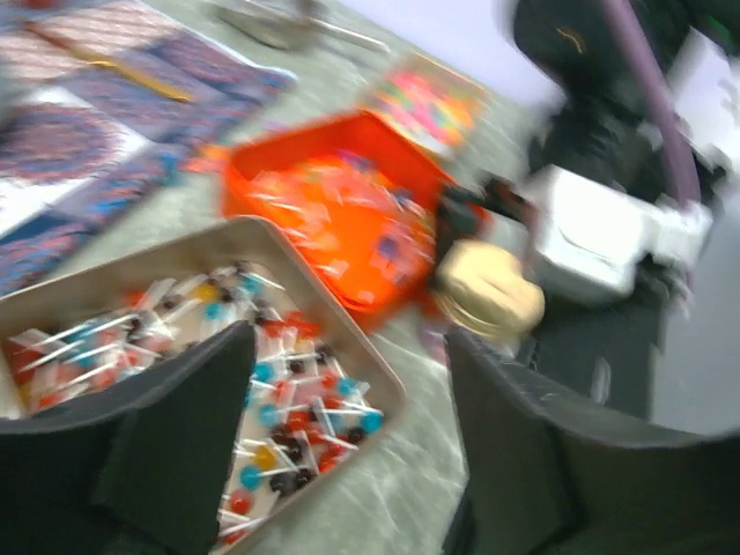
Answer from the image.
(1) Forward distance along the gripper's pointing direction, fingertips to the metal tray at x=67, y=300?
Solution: about 8.5cm
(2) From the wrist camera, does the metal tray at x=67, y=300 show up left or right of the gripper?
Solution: left
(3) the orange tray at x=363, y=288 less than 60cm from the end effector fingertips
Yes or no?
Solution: yes
